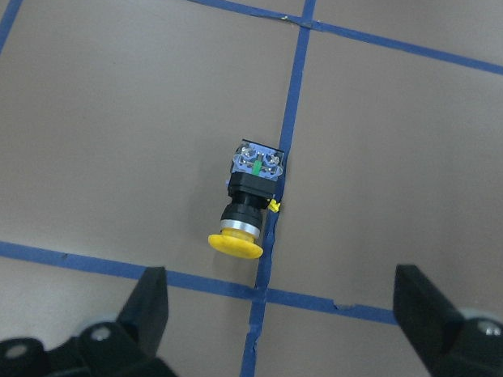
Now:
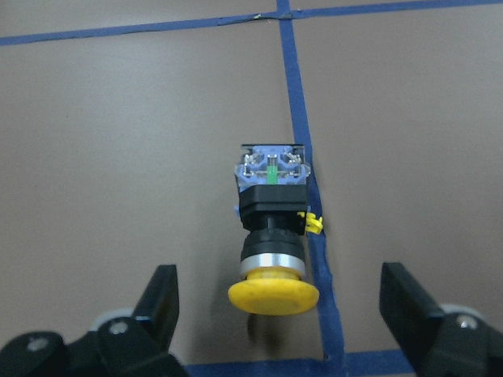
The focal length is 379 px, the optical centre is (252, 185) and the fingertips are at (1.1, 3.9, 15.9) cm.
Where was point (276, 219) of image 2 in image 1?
[250, 198]
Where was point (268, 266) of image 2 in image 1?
[237, 228]
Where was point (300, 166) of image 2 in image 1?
[277, 167]
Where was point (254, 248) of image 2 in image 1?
[232, 215]
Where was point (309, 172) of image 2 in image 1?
[281, 173]
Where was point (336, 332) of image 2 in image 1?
[266, 274]
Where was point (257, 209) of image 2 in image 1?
[240, 190]
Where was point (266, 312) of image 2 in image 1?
[227, 253]
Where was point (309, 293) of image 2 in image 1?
[257, 251]
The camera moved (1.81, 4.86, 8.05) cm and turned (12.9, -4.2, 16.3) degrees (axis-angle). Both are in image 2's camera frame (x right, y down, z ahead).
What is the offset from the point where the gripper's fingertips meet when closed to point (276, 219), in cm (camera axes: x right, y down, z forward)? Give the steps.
In image 1: (250, 198)
Lens distortion: small
With the camera's turn undone = (250, 198) rotated by (-12.9, 4.2, -16.3) degrees = (294, 281)
Parallax in y = 281 - 219 = 62 px
Pixels from centre = 281 - 185 = 96 px
Depth = (focal length * move down - pixels from centre * move ahead) / parallax = (379 * 4.86 - 96 * 8.05) / 62 = (1841.94 - 772.8) / 62 = 1069.14 / 62 = 17.2 cm
Right of the camera = (x - centre x) * depth / focal length = (276 - 252) * 17.2 / 379 = 1.1 cm
Down from the camera = (y - centre y) * depth / focal length = (219 - 185) * 17.2 / 379 = 1.5 cm
From the fingertips = (right, down, depth) - fingertips = (1.1, 1.5, 17.2) - (1.1, 3.9, 15.9) = (0.0, -2.4, 1.3) cm
If I closed now, would that point be between the fingertips? no
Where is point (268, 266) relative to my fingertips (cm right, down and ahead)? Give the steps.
In image 1: (237, 228)
Lens distortion: small
With the camera's turn undone = (237, 228) rotated by (-12.9, 4.2, -16.3) degrees = (290, 316)
Parallax in y = 316 - 266 = 50 px
Pixels from centre = 316 - 185 = 131 px
Depth = (focal length * move down - pixels from centre * move ahead) / parallax = (379 * 4.86 - 131 * 8.05) / 50 = (1841.94 - 1054.55) / 50 = 787.39 / 50 = 15.7 cm
Right of the camera = (x - centre x) * depth / focal length = (268 - 252) * 15.7 / 379 = 0.7 cm
Down from the camera = (y - centre y) * depth / focal length = (266 - 185) * 15.7 / 379 = 3.4 cm
From the fingertips = (right, down, depth) - fingertips = (0.7, 3.4, 15.7) - (1.1, 3.9, 15.9) = (-0.4, -0.5, -0.2) cm
If I closed now, would that point be between the fingertips? yes
